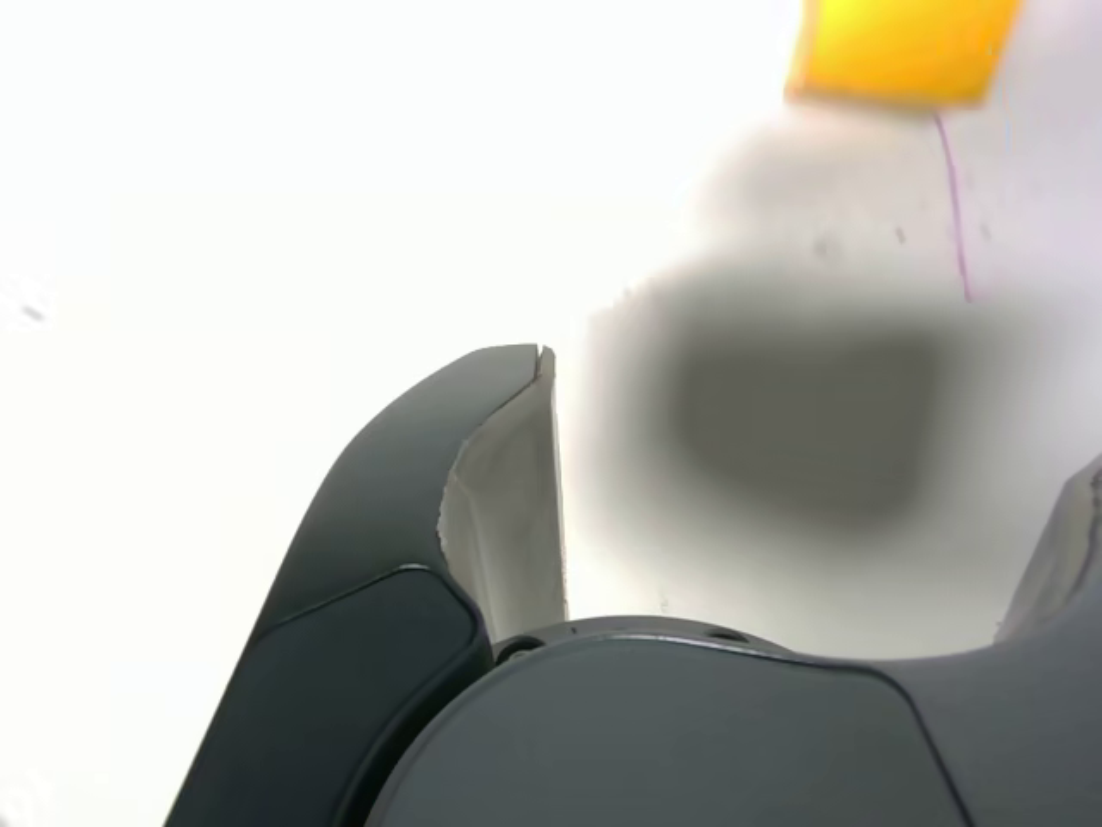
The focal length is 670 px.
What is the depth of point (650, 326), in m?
0.221
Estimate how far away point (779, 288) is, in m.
0.208
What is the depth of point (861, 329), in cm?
20.8
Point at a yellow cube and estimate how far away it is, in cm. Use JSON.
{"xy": [908, 52], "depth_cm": 14.9}
